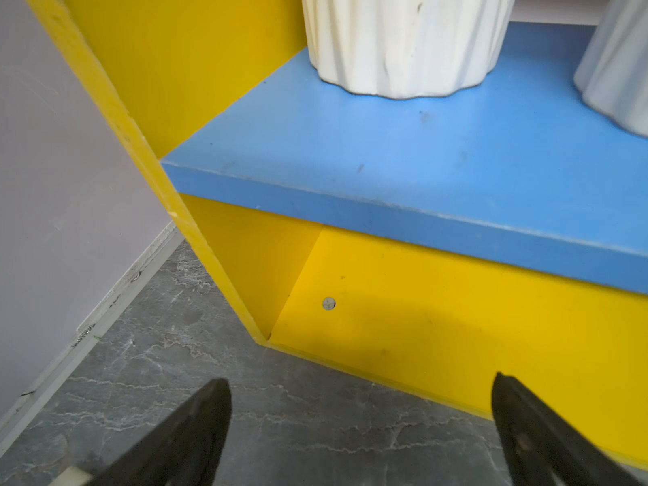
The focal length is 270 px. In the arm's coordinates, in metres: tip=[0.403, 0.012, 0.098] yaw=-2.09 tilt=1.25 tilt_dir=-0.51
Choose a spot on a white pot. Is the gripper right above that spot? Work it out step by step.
White pot: at (399, 49)
Where the gripper would land: (355, 445)
Error right in the picture ≈ 0.017 m
Error up in the picture ≈ 0.089 m
Picture right, in the arm's axes = (cos(yaw), sin(yaw)) = (cos(-2.09), sin(-2.09)) = (-0.496, -0.868)
Picture up, in the arm's axes = (-sin(yaw), cos(yaw)) = (0.868, -0.496)
Move = error right × picture right + error up × picture up = 0.017 × (-0.496, -0.868) + 0.089 × (0.868, -0.496) = (0.069, -0.059) m
New position = tip + move = (0.403, 0.012) + (0.069, -0.059) = (0.472, -0.047) m
Length of the move = √(0.069² + (-0.059)²) = 0.091 m
Lined up (within 0.02 m)? 0.091 ≥ 0.02, so no
